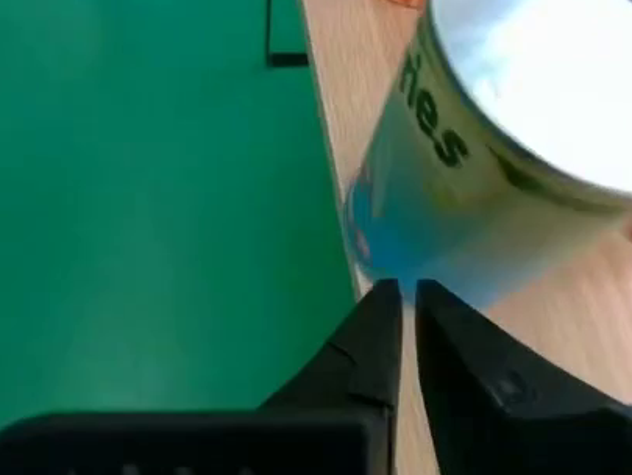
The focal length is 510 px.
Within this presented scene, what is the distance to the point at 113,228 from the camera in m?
0.313

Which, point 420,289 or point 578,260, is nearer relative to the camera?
point 420,289

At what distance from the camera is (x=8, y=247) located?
0.304 m

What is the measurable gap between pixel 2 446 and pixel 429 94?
0.263 ft

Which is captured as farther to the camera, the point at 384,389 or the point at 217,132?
the point at 217,132

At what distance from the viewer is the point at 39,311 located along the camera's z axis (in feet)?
0.959

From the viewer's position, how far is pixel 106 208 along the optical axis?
318 mm

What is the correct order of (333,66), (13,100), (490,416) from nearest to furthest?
1. (490,416)
2. (333,66)
3. (13,100)

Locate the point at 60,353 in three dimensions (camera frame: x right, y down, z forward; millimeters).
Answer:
(-134, 61, 285)

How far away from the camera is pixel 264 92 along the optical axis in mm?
363

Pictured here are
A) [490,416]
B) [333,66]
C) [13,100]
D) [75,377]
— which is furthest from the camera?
[13,100]

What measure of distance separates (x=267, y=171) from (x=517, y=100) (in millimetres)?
265

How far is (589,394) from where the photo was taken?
6.0 centimetres

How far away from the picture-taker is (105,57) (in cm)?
35.9

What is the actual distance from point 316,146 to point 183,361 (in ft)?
0.528

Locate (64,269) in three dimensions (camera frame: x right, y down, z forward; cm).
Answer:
(-14.0, 1.8, 30.2)

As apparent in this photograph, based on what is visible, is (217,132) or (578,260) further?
(217,132)

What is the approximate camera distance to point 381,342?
0.249 ft

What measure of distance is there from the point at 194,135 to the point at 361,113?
17.7 centimetres

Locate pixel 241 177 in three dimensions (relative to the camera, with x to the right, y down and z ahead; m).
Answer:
(-0.047, -0.039, 0.335)

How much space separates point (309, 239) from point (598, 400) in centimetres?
26.9

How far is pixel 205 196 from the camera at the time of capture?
32.8 cm

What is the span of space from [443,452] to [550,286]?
118 millimetres
